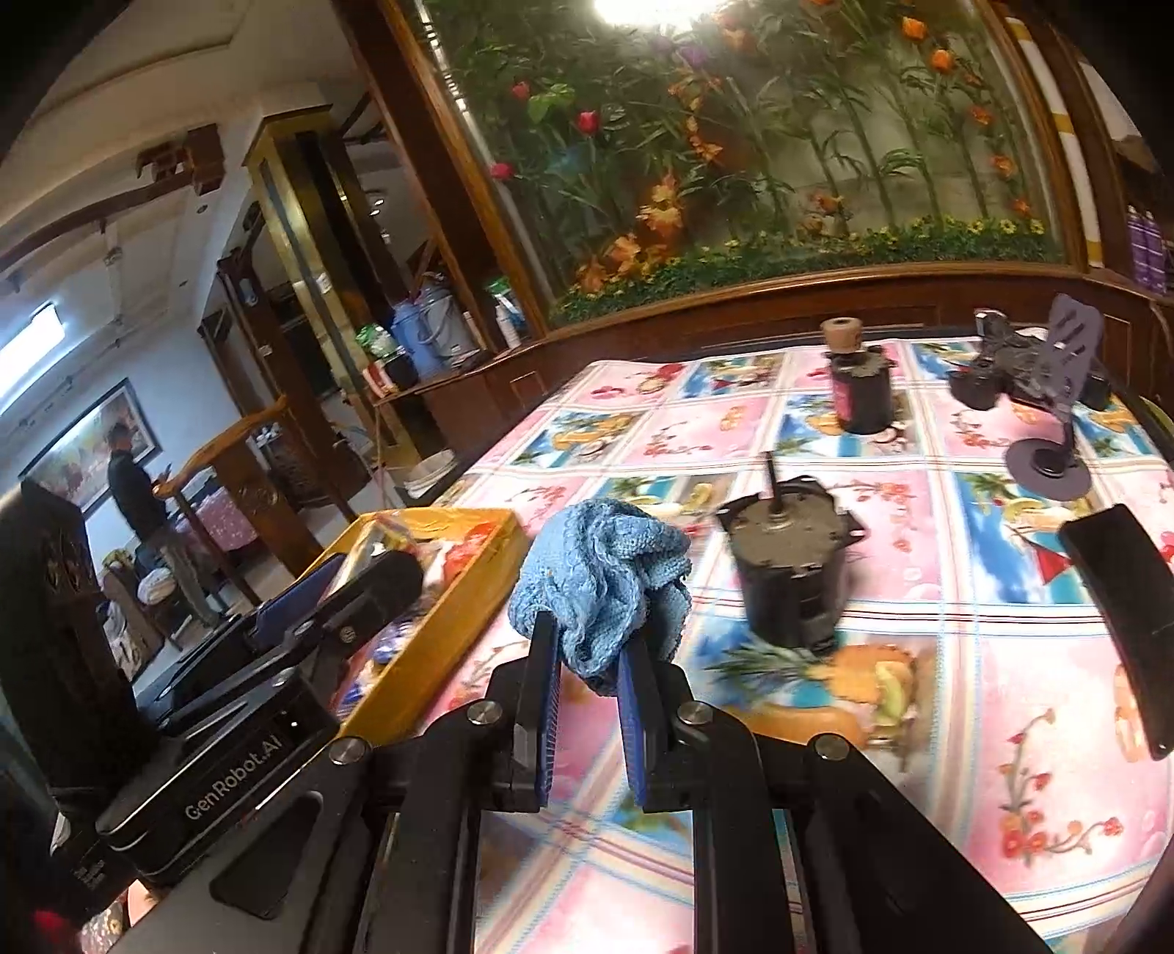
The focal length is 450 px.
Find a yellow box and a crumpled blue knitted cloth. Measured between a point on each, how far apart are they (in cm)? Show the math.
Yellow box: pixel (448, 624), depth ≈ 28.2 cm
Crumpled blue knitted cloth: pixel (602, 573), depth ≈ 11.4 cm
Offset across the image ≈ 11.1 cm
Depth offset = 28.2 - 11.4 = 16.8 cm
Straight-line distance = sqrt(offset across the image^2 + depth offset^2) = sqrt(11.1^2 + 16.8^2) = 20.1 cm
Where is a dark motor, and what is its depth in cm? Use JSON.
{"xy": [786, 558], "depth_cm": 18.0}
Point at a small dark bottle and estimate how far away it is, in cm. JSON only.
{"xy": [859, 382], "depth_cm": 30.2}
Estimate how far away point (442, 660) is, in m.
0.274
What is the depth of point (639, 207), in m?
1.151
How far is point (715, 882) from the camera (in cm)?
3.9
